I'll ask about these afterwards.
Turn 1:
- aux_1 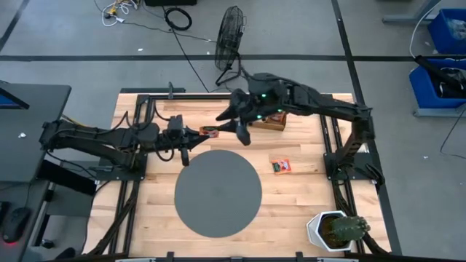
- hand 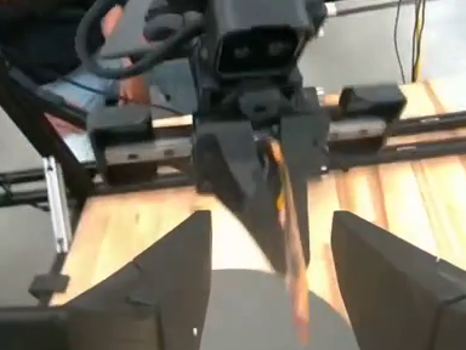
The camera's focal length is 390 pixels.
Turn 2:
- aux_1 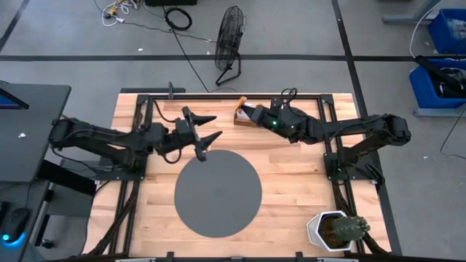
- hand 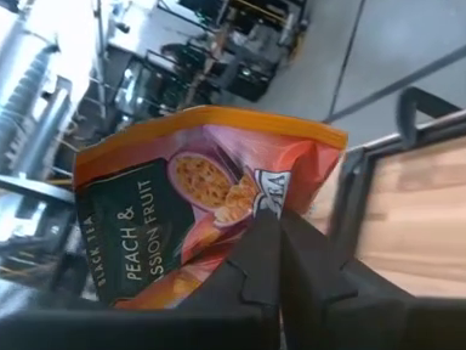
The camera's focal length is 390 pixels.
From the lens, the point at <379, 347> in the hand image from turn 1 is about 82 mm away.
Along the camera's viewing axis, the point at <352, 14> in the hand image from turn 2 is 3306 mm out.
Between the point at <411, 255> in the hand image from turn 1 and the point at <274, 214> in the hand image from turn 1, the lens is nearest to the point at <411, 255> in the hand image from turn 1.
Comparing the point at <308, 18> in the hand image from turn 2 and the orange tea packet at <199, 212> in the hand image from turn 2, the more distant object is the point at <308, 18> in the hand image from turn 2.
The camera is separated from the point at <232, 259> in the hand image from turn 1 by 559 mm.
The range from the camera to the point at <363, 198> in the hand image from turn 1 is 576 mm.
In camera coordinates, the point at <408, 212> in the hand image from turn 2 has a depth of 537 mm.
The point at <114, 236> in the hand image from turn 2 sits 123 mm from the camera.
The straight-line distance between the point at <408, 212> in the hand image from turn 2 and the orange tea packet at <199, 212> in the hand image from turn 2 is 490 mm.
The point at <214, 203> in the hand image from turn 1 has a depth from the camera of 634 mm.
